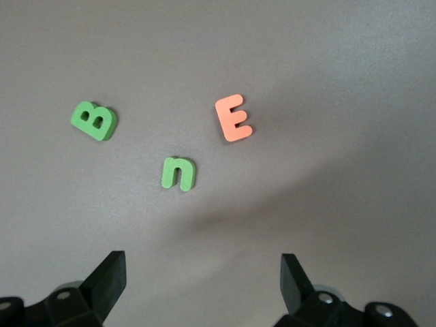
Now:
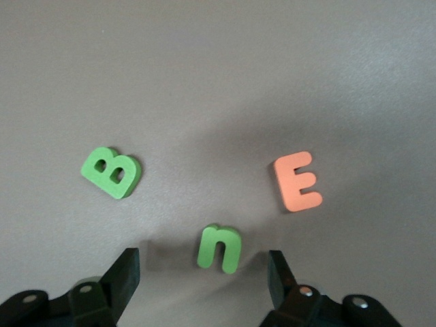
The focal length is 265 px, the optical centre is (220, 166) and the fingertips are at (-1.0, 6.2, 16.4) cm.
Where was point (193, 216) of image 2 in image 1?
[158, 151]
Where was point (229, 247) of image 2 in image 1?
[184, 171]
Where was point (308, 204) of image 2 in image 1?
[242, 134]
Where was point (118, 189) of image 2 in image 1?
[99, 133]
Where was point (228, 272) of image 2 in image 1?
[185, 190]
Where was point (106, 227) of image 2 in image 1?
[93, 162]
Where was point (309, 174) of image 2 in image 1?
[242, 112]
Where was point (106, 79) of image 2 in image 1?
[85, 48]
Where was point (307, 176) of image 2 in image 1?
[240, 113]
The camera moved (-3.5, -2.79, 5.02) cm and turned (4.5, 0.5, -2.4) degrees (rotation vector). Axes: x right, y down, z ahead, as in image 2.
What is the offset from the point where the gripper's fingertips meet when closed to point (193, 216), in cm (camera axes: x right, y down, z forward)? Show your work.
In image 1: (158, 151)
Lens distortion: small
With the camera's turn undone = (158, 151) rotated by (-4.5, -0.5, 2.4) degrees = (156, 169)
Parallax in y = 169 - 216 = -47 px
Pixels from centre = 169 - 166 = 3 px
Depth = (focal length × move down - pixels from centre × move ahead) / parallax = (265 × (-2.79) - 3 × 5.02) / (-47) = (-739.35 - 15.06) / (-47) = -754.41 / (-47) = 16.1 cm
Right of the camera = (x - centre x) × depth / focal length = (193 - 220) × 16.1 / 265 = -1.6 cm
Down from the camera = (y - centre y) × depth / focal length = (216 - 166) × 16.1 / 265 = 3.0 cm
From the fingertips = (right, down, depth) - fingertips = (-1.6, 3.0, 16.1) - (-1.0, 6.2, 16.4) = (-0.6, -3.2, -0.3) cm
Would closing now pinch that exact spot? no
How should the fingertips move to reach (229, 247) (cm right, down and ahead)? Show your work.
In image 1: (184, 171)
Lens distortion: small
With the camera's turn undone = (184, 171) rotated by (-4.5, -0.5, 2.4) degrees = (181, 190)
Parallax in y = 190 - 247 = -57 px
Pixels from centre = 190 - 166 = 24 px
Depth = (focal length × move down - pixels from centre × move ahead) / parallax = (265 × (-2.79) - 24 × 5.02) / (-57) = (-739.35 - 120.48) / (-57) = -859.83 / (-57) = 15.1 cm
Right of the camera = (x - centre x) × depth / focal length = (229 - 220) × 15.1 / 265 = 0.5 cm
Down from the camera = (y - centre y) × depth / focal length = (247 - 166) × 15.1 / 265 = 4.6 cm
From the fingertips = (right, down, depth) - fingertips = (0.5, 4.6, 15.1) - (-1.0, 6.2, 16.4) = (1.5, -1.6, -1.3) cm
Would closing now pinch that exact spot? maybe
